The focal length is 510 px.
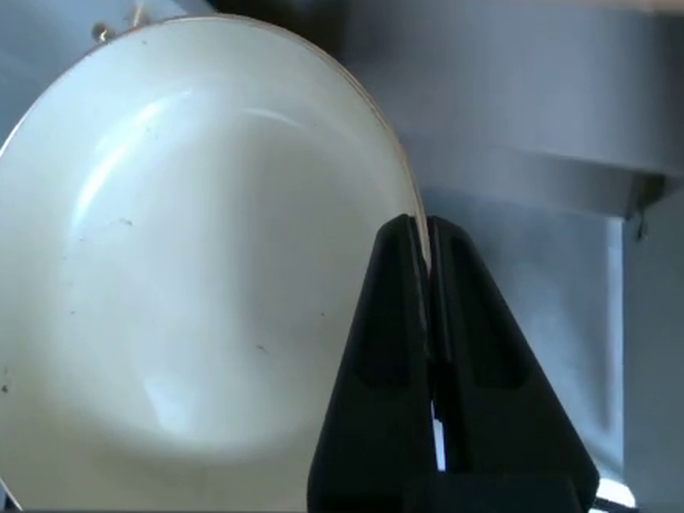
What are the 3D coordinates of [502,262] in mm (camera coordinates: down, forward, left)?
(11, 876, -286)

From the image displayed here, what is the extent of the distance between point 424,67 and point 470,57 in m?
0.051

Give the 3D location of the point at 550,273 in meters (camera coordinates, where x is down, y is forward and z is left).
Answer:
(0.029, 0.846, -0.360)

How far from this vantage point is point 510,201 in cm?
77.7

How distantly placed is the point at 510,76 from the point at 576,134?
0.310ft

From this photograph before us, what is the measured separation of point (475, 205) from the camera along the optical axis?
0.872m

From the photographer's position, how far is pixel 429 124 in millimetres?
550

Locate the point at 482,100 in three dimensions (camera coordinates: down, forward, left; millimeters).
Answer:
(-167, 529, -152)

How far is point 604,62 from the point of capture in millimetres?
490

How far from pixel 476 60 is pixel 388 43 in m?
0.104

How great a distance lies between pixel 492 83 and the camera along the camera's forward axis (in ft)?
1.731

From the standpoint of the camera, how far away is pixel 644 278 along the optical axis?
569 mm

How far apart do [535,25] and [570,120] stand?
0.372 ft

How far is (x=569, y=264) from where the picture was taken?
2.738 feet

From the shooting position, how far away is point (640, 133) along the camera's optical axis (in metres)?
0.471

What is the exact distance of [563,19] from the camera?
509 mm
